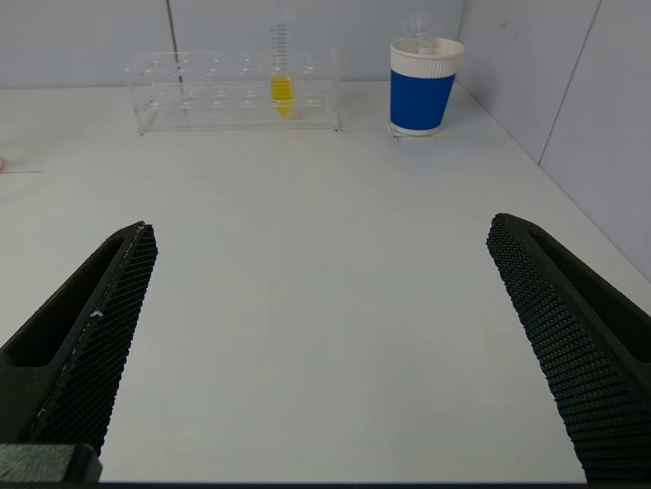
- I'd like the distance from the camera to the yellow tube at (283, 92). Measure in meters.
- 0.503 m
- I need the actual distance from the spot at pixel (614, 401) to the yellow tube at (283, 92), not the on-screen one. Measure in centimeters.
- 47.9 cm
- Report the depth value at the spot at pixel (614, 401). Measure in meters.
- 0.079 m
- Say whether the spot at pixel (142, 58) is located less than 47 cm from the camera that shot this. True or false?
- false
